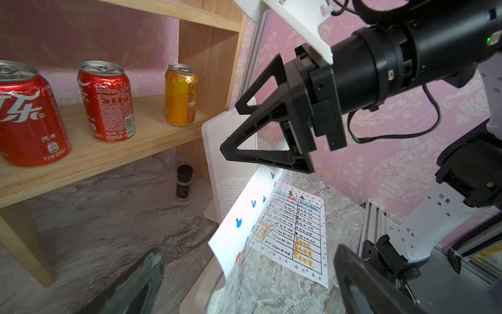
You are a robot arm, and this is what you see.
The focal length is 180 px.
### x, y, z in inches of the small black-lidded jar relative to the camera (x right, y down, z forward)?
[-6.6, 1.6, 18.3]

